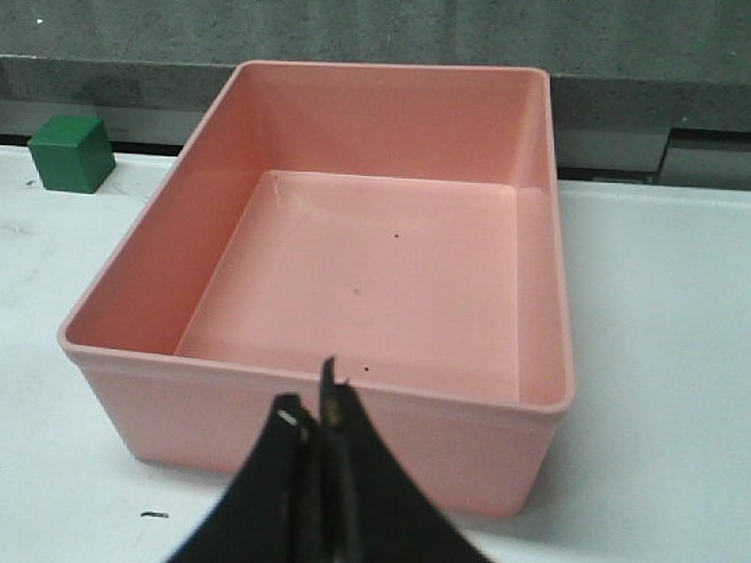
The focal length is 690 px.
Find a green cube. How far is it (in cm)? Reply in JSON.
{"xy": [71, 150], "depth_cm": 58.5}
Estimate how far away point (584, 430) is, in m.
0.393
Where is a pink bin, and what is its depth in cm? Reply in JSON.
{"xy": [356, 213], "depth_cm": 56.0}
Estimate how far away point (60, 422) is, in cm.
42.2
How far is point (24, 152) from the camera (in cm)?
67.7
